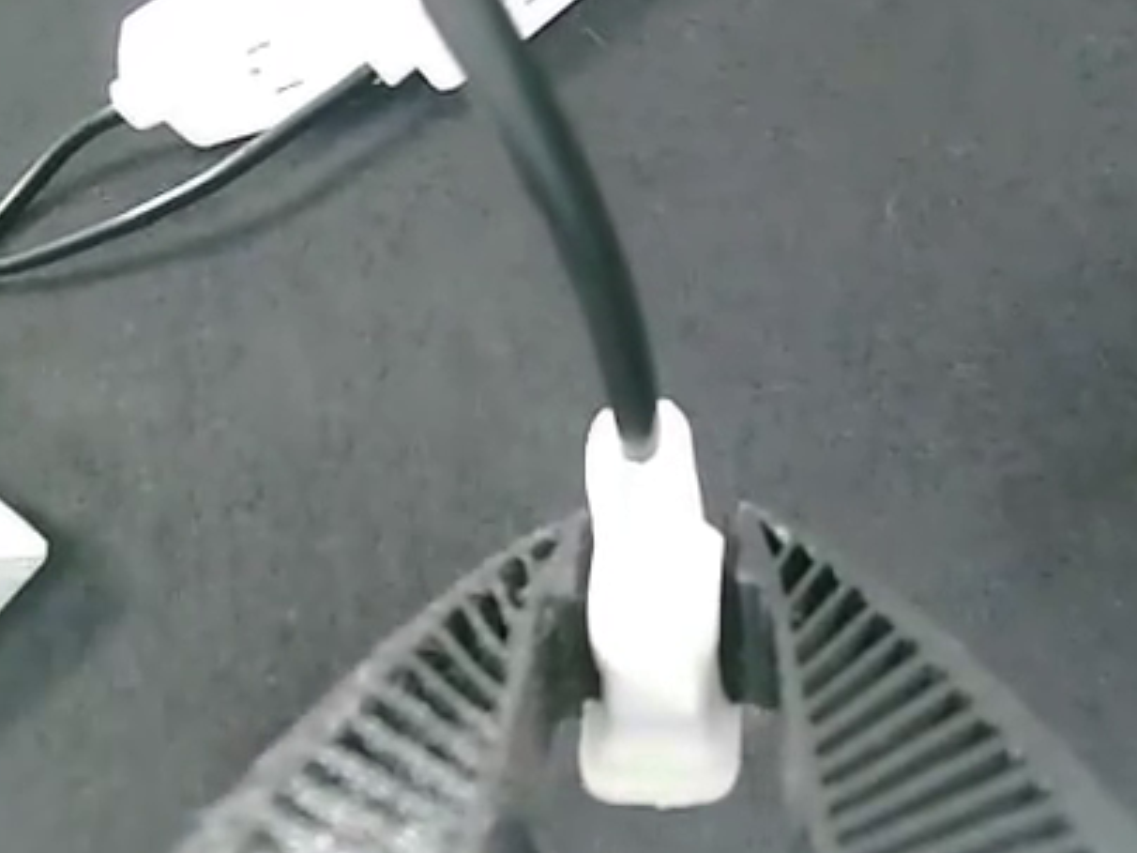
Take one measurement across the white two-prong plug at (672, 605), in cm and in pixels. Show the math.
Actual size ≈ 1.3 cm
Opposite edges: (586, 605), (719, 605)
Apparent size = 719 - 586 = 133 px
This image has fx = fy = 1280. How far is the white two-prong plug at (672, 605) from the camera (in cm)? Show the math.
Depth = focal length × actual size / apparent size = 1280 × 1.3 / 133 = 12.5 cm
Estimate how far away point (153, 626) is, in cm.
24.5
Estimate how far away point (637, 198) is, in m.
0.25
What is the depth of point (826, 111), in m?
0.25
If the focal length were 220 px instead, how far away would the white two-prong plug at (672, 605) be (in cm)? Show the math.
Depth = focal length × actual size / apparent size = 220 × 1.3 / 133 = 2.2 cm
